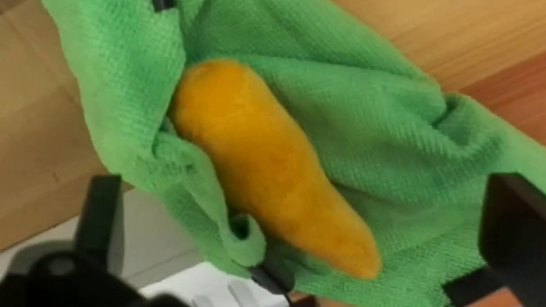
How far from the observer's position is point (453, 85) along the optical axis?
0.27 m

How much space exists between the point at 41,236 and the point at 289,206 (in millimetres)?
235

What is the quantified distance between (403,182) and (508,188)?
0.349 ft

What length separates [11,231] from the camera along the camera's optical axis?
1.327ft

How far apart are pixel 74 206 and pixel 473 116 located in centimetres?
24.5

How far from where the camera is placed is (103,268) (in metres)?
0.11

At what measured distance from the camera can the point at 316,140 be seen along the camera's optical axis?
261 millimetres

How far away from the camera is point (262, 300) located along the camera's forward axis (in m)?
0.30

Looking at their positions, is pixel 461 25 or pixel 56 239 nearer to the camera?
pixel 461 25

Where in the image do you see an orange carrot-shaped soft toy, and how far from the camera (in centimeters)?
[276, 165], 22.8 centimeters

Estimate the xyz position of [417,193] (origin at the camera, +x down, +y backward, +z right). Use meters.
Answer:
(0.015, -0.263, 0.055)

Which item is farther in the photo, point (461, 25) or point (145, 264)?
point (145, 264)

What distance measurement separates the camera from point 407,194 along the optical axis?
0.862 ft

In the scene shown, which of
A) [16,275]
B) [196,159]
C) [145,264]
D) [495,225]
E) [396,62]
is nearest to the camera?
[16,275]

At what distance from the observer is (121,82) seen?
22.6 cm

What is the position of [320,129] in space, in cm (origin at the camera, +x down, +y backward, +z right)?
(-1.0, -26.0, 1.8)

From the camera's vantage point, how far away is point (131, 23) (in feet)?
0.75

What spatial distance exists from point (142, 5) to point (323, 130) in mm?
84
